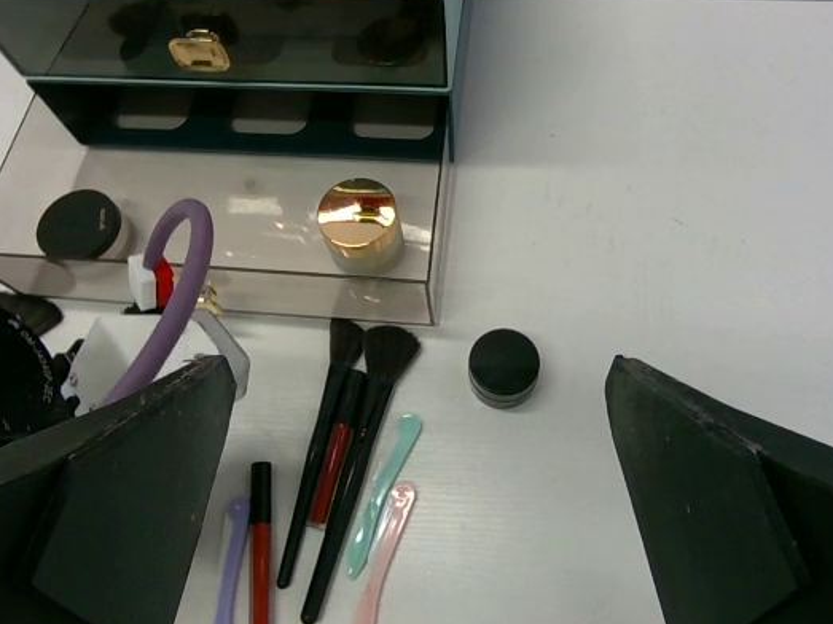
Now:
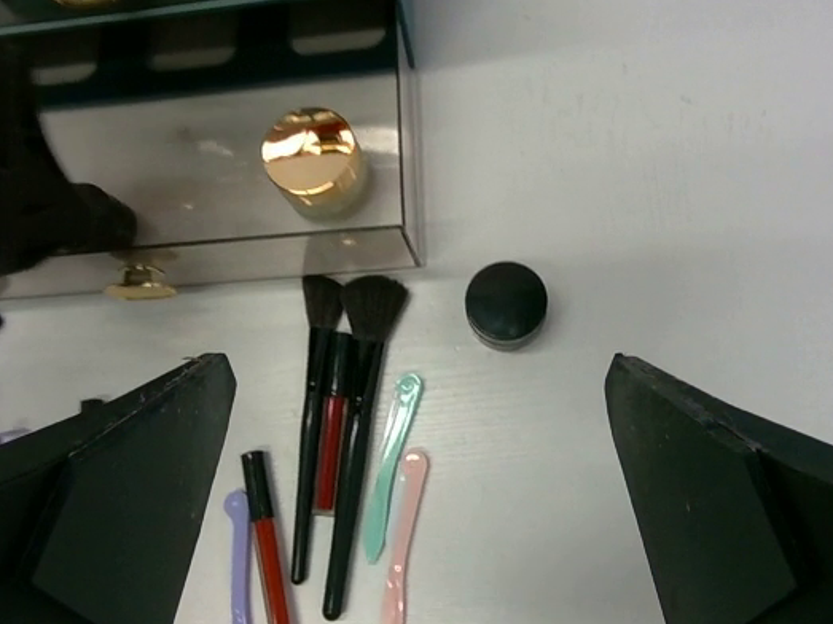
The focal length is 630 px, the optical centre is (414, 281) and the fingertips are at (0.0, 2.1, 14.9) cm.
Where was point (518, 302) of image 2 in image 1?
[515, 362]
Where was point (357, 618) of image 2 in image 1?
out of view
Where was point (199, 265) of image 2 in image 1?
[246, 294]
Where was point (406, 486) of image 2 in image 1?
[393, 514]
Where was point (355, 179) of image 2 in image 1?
[391, 243]
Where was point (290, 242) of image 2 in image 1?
[326, 285]
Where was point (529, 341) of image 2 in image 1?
[520, 401]
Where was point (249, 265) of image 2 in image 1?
[287, 301]
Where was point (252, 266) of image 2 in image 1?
[290, 303]
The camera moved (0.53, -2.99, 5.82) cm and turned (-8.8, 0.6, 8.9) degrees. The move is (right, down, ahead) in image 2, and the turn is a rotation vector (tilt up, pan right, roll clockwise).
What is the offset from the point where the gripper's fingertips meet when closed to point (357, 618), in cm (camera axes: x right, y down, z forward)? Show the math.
In image 1: out of view, so can't triangulate
Depth ≈ 33.6 cm
Right of the camera ≈ -3.1 cm
Down from the camera ≈ 18.2 cm
Offset = (right, down, depth) − fingertips = (-3.1, 18.2, 33.6) − (0.0, 2.1, 14.9) = (-3.1, 16.1, 18.7) cm
Between the fingers? no
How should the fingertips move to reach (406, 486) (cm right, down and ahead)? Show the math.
In image 1: (393, 514)
Lens distortion: small
Without the rotation = (393, 514) rotated by (8.8, -0.6, -8.9) degrees = (415, 410)
Parallax in y = 410 − 486 = -76 px
Pixels from centre = 410 − 281 = 129 px
Depth = (focal length × move down − pixels from centre × move ahead) ÷ parallax = (630 × (-2.99) − 129 × 5.82) ÷ (-76) = (-1883.7 − 750.78) ÷ (-76) = -2634.48 ÷ (-76) = 34.7 cm
Right of the camera = (x − centre x) × depth ÷ focal length = (406 − 414) × 34.7 ÷ 630 = -0.4 cm
Down from the camera = (y − centre y) × depth ÷ focal length = (486 − 281) × 34.7 ÷ 630 = 11.3 cm
Offset = (right, down, depth) − fingertips = (-0.4, 11.3, 34.7) − (0.0, 2.1, 14.9) = (-0.4, 9.2, 19.8) cm
Between the fingers? no
